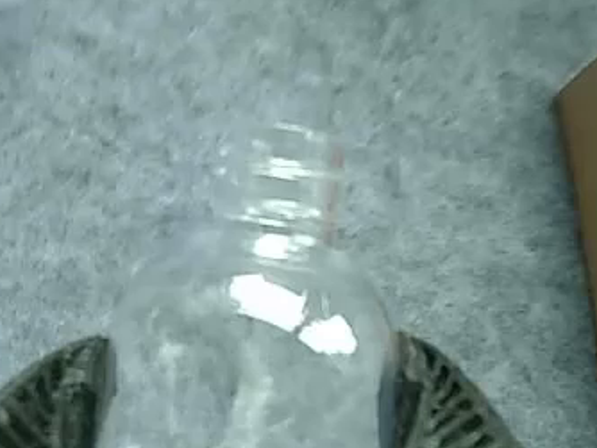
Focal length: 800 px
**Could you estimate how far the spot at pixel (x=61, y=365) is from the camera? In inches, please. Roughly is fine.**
I'd estimate 5 inches.

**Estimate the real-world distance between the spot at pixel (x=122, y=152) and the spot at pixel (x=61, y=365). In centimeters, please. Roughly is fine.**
Around 13 centimeters, point to point.

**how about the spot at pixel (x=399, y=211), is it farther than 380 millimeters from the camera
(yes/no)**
no

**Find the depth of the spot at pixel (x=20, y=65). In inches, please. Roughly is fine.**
About 9 inches from the camera.

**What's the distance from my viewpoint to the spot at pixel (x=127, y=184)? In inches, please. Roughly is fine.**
That's 9 inches.

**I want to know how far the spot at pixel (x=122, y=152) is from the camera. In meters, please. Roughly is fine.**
Around 0.23 meters.

